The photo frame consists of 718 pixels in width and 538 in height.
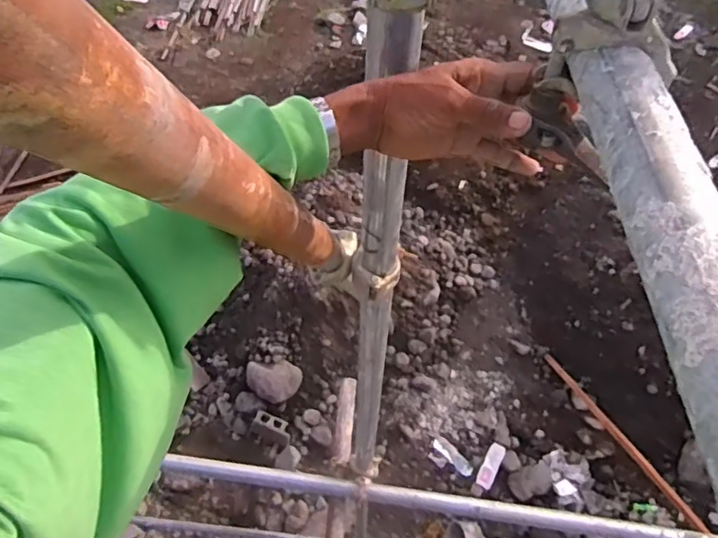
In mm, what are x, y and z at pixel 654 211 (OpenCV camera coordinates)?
(153, -30, 297)

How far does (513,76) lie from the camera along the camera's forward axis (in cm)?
46.5

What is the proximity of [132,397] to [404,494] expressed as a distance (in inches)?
60.46

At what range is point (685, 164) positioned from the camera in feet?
1.008

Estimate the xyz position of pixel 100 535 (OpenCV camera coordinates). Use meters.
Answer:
(-0.165, 0.170, 0.364)

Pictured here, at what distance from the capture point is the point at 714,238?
0.893ft

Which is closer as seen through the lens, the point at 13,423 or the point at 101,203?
the point at 13,423

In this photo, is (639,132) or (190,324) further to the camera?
(190,324)

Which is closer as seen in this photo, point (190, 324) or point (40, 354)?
point (40, 354)

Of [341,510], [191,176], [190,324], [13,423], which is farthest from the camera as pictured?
[341,510]

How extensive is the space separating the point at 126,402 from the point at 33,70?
0.881ft

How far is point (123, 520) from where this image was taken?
379 mm

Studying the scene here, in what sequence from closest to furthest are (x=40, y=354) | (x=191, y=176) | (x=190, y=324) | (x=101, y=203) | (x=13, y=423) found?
1. (x=191, y=176)
2. (x=13, y=423)
3. (x=40, y=354)
4. (x=101, y=203)
5. (x=190, y=324)

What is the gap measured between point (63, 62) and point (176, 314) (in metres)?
0.286

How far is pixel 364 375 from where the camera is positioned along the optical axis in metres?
1.124

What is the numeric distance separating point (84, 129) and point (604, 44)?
0.350m

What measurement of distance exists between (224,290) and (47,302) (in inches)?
5.56

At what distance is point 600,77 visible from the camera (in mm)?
378

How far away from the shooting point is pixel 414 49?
19.60 inches

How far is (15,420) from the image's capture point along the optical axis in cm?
27.3

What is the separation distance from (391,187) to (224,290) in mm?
267

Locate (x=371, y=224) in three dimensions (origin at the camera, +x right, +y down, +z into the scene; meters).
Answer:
(0.016, -0.056, 0.707)

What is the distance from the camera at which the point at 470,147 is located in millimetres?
510
